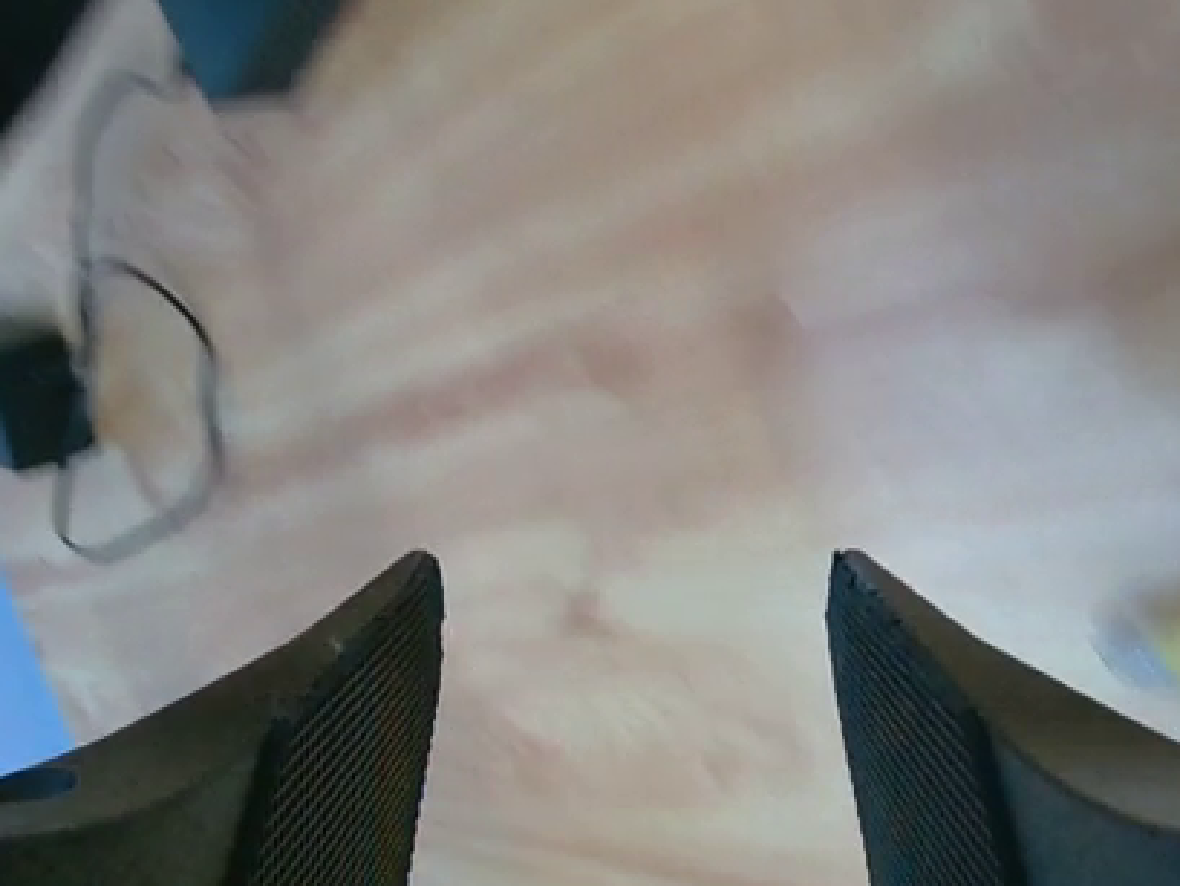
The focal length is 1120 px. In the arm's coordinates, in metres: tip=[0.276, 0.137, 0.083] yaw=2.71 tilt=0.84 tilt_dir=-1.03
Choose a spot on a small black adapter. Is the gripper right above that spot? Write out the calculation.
Small black adapter: at (1, 379)
Where the gripper would land: (924, 419)
Gap right in the image: about -0.420 m
Gap up in the image: about -0.097 m (measured in the arm's xy plane; from this camera angle, the point appears above the landing spot)
Image right, in the arm's axes = (cos(yaw), sin(yaw)) = (cos(2.71), sin(2.71)) = (-0.908, 0.418)
Image up, in the arm's axes = (-sin(yaw), cos(yaw)) = (-0.418, -0.908)
Move = gap right * image right + gap up * image up = -0.420 * (-0.908, 0.418) + (-0.097) * (-0.418, -0.908) = (0.422, -0.087) m
Target = tip + move = (0.276, 0.137) + (0.422, -0.087) = (0.698, 0.050) m
Length of the move = sqrt(0.422^2 + (-0.087)^2) = 0.431 m
Lined up (within 0.02 m)? 0.431 >= 0.02, so no
